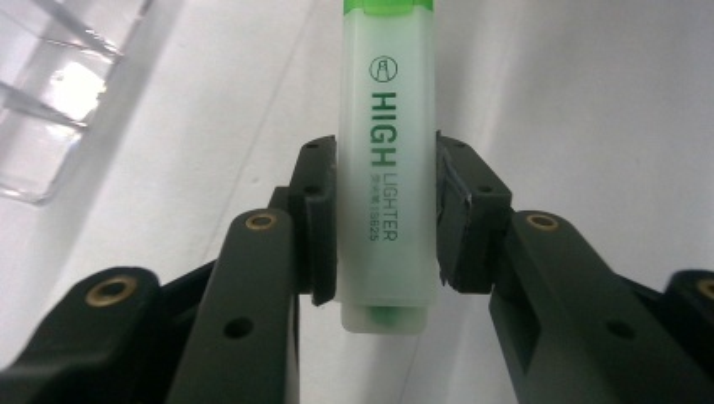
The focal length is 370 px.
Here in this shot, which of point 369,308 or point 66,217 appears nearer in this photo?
point 369,308

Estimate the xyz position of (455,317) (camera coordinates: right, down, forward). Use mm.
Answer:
(35, 41, 130)

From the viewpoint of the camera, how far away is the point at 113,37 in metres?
0.189

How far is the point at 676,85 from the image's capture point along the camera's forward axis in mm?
137

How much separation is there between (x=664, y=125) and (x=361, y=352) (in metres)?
0.140

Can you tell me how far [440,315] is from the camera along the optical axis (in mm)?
131

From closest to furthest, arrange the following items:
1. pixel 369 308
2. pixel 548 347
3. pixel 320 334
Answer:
pixel 548 347, pixel 369 308, pixel 320 334

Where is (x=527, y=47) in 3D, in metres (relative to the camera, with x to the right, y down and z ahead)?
(0.071, -0.065, 0.152)

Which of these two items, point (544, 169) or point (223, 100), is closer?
point (544, 169)

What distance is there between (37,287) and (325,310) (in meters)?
0.134

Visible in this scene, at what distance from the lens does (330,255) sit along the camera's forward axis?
0.243ft

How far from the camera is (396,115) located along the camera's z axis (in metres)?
0.083

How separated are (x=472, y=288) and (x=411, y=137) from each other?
0.036 meters

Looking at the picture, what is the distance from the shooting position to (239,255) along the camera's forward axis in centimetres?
6.1

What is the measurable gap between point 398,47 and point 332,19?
10.3 centimetres

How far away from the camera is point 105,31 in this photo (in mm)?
192

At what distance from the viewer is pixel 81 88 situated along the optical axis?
18.5cm

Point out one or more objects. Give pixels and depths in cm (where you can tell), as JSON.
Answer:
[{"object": "clear plastic organiser", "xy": [51, 101]}, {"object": "green highlighter", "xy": [388, 169], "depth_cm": 8.1}]
